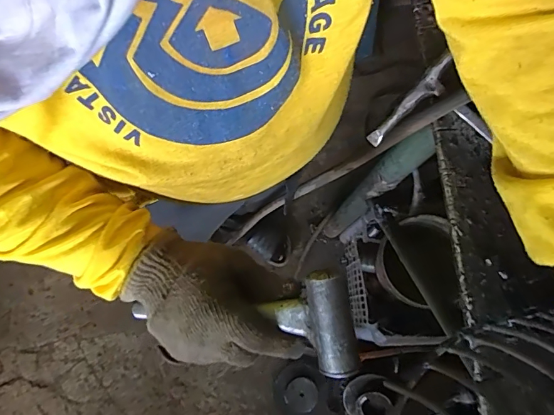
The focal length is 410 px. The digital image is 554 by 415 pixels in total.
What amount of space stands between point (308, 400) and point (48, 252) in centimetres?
95.5

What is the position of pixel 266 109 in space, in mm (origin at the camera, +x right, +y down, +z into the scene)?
(-7, -61, 256)

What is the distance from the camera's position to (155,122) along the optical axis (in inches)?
10.03

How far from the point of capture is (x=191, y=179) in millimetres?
289

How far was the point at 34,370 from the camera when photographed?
1.123 metres

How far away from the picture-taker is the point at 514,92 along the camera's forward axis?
0.233 m

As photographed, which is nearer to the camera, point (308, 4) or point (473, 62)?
point (308, 4)

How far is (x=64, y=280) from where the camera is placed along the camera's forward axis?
119.8 cm

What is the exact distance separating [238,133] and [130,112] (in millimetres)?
69

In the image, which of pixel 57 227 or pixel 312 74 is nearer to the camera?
pixel 312 74

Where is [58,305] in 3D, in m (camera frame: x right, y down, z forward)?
(-0.618, 0.274, 1.170)

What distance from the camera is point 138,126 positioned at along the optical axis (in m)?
0.260

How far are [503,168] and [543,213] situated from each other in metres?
0.052

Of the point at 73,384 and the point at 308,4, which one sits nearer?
the point at 308,4

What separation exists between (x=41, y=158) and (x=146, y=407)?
3.195 ft

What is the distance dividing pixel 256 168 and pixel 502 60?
0.168 m

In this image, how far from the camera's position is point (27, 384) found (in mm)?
1123

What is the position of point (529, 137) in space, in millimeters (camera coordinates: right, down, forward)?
(142, -40, 236)

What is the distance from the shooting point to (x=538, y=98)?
0.732ft

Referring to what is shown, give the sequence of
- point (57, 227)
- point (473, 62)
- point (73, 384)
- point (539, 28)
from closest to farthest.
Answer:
point (539, 28) < point (473, 62) < point (57, 227) < point (73, 384)

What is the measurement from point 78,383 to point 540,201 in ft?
3.925

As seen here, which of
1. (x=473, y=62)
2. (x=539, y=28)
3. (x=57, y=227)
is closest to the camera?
(x=539, y=28)

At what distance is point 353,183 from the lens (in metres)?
1.176
